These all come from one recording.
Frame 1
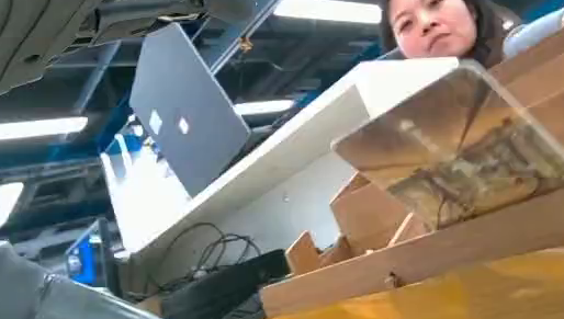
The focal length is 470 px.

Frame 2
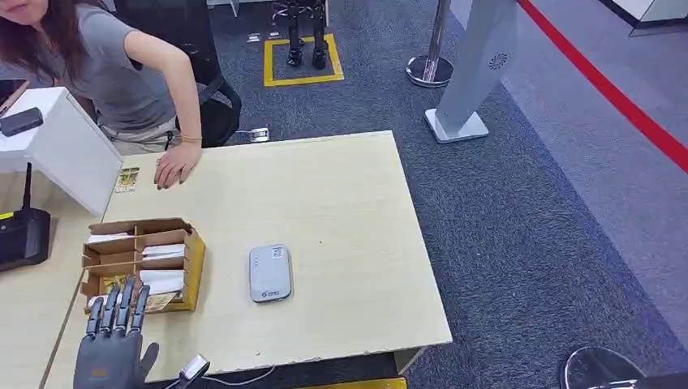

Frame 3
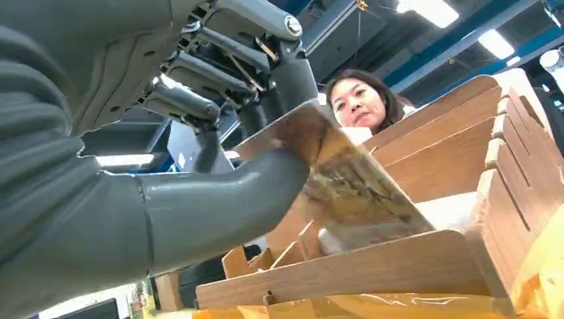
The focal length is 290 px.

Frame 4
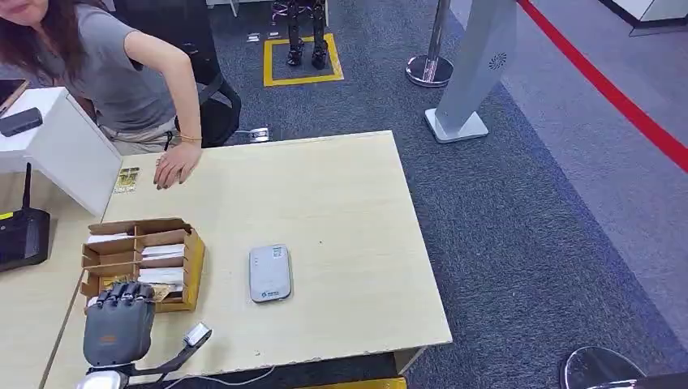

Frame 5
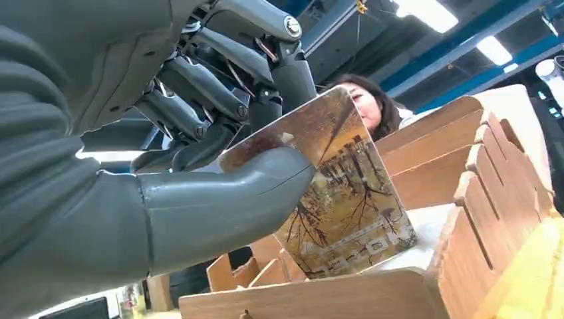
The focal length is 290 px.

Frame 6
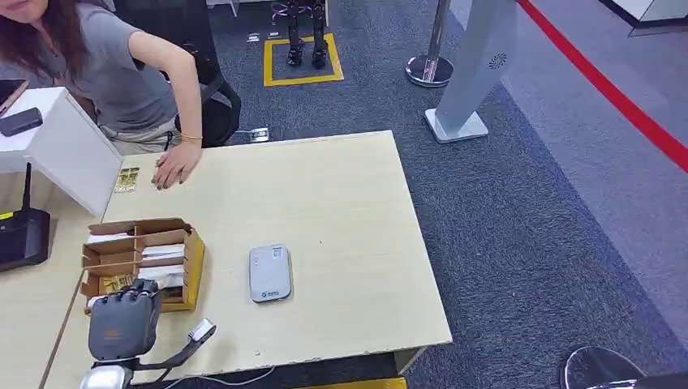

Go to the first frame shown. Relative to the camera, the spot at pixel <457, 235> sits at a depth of 15 cm.
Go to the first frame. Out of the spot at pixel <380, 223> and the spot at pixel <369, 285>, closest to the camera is the spot at pixel <369, 285>.
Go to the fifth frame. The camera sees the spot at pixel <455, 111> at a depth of 18 cm.
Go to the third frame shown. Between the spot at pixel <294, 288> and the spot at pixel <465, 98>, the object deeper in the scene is the spot at pixel <465, 98>.
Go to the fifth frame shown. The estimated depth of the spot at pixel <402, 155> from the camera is 20 cm.
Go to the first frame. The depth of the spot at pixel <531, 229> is 13 cm.
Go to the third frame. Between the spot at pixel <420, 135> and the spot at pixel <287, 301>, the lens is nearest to the spot at pixel <287, 301>.
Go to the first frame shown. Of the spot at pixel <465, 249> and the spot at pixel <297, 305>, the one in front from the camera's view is the spot at pixel <465, 249>.
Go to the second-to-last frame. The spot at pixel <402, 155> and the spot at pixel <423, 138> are 2 cm apart.
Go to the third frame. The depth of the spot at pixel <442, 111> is 19 cm.
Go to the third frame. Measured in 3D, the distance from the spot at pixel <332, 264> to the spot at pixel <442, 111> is 14 cm.
